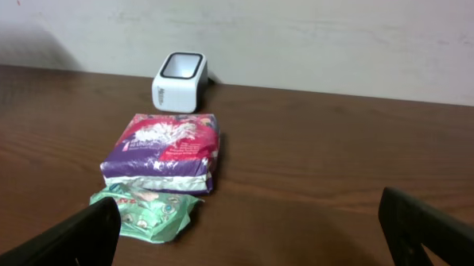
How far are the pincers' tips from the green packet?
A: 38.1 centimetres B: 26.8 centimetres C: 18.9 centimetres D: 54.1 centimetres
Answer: C
